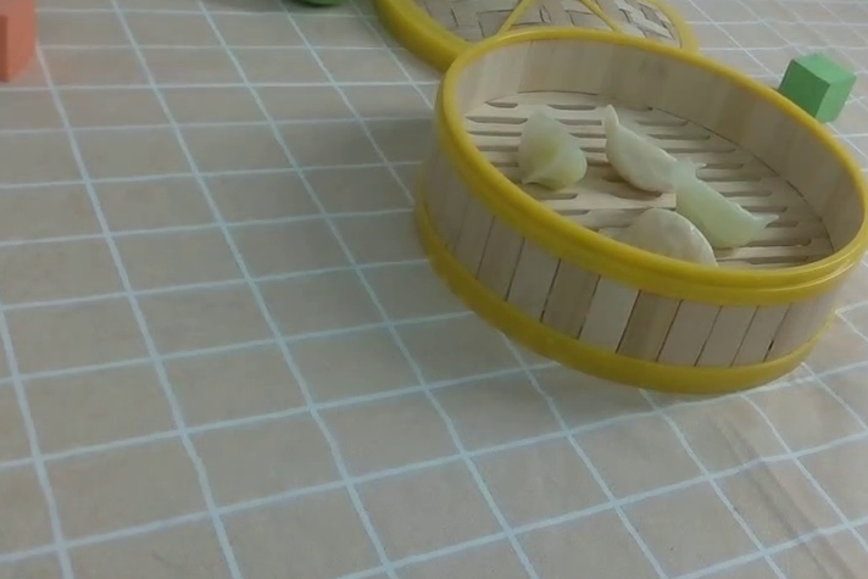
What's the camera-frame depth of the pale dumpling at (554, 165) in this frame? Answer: The camera is 53.8 centimetres from the pale dumpling at (554, 165).
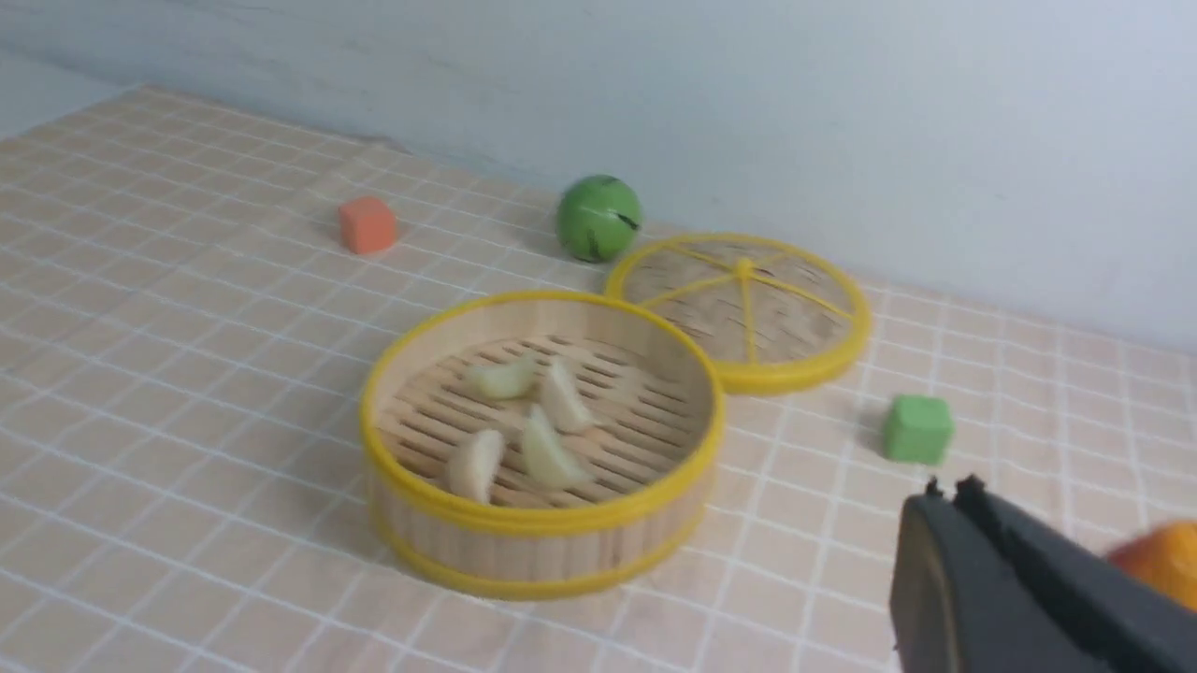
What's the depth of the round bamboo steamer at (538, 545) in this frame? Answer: The camera is 44.8 centimetres from the round bamboo steamer at (538, 545).
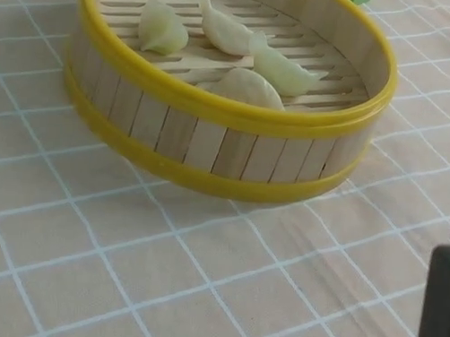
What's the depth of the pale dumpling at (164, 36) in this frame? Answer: The camera is 54.4 centimetres from the pale dumpling at (164, 36).
